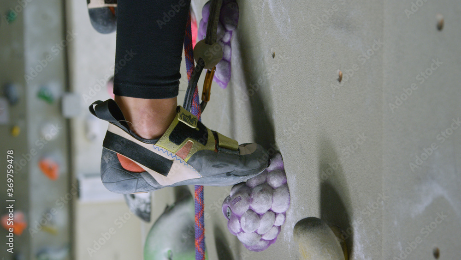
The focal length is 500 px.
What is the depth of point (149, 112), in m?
0.619
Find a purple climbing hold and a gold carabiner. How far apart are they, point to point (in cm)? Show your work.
Purple climbing hold: pixel (259, 207), depth ≈ 70.6 cm
Gold carabiner: pixel (208, 84), depth ≈ 81.4 cm
Difference across the image ≈ 19.8 cm
Depth difference = 81.4 − 70.6 = 10.8 cm
Total distance = √(difference across the image² + depth difference²) = √(19.8² + 10.8²) = 22.6 cm
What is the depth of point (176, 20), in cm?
59.4
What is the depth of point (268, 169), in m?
0.749
